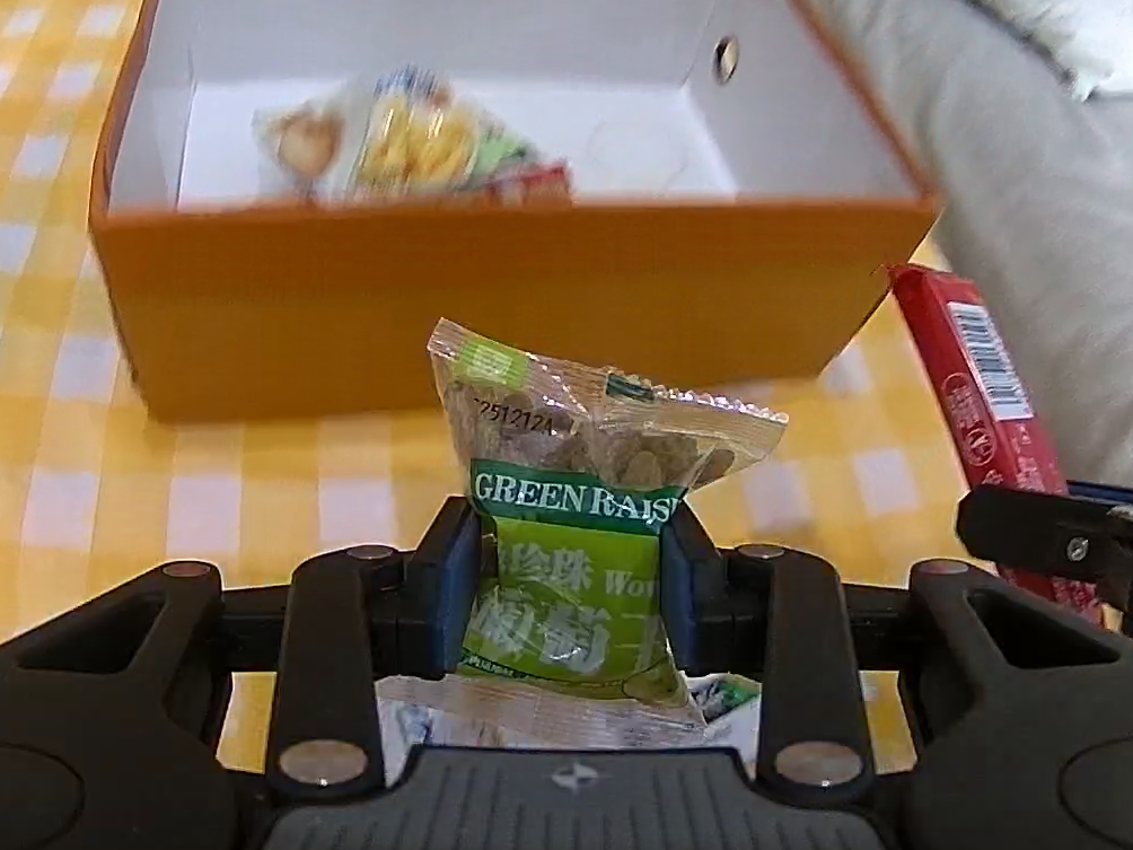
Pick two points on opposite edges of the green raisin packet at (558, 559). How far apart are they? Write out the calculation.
Real span ≈ 5.8 cm
Edges: (524, 683), (611, 369)
Span in pixels = sqrt((611 - 524)^2 + (683 - 369)^2) = 326 px
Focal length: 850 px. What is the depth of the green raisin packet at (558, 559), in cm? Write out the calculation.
Depth = focal length * real span / span in pixels = 850 * 5.8 / 326 = 15.1 cm
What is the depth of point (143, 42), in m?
0.269
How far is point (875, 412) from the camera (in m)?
0.373
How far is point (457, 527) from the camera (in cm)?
12.7
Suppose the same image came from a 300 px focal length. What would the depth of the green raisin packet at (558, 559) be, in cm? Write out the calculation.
Depth = focal length * real span / span in pixels = 300 * 5.8 / 326 = 5.3 cm
